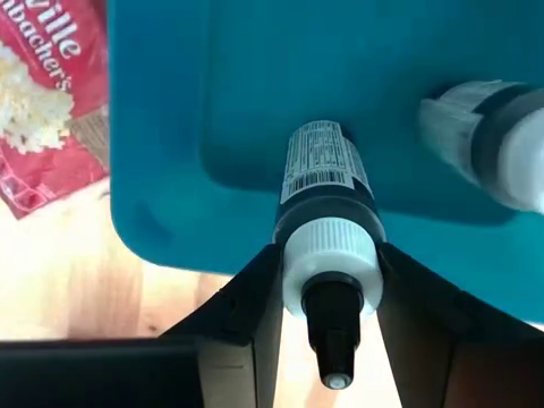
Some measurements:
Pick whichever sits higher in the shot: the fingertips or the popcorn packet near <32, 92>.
the popcorn packet near <32, 92>

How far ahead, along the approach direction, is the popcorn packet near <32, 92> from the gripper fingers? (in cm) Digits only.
7.5

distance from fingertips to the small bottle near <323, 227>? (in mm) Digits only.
20

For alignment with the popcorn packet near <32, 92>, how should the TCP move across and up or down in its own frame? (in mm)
left 133 / up 44

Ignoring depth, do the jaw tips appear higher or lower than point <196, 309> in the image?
higher

